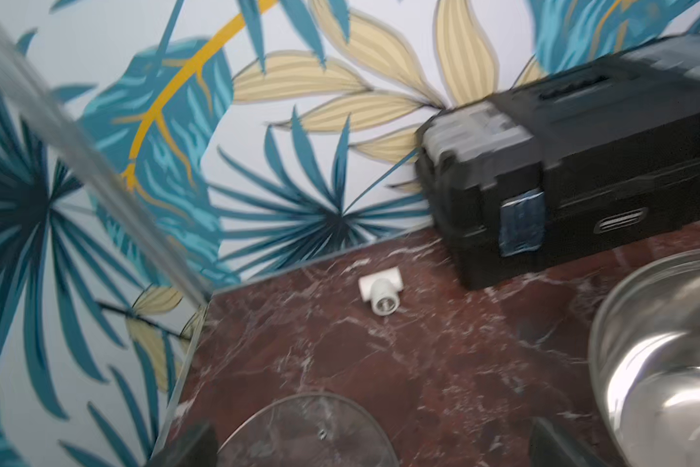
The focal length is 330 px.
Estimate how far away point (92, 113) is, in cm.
46.2
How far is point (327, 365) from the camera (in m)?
0.444
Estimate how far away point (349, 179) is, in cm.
56.3
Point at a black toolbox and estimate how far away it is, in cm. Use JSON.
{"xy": [615, 152], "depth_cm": 35.3}
